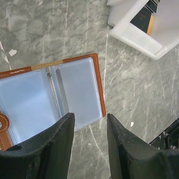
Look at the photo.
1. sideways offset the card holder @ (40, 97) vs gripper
7.1 cm left
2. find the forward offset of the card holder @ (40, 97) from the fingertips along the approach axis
5.2 cm
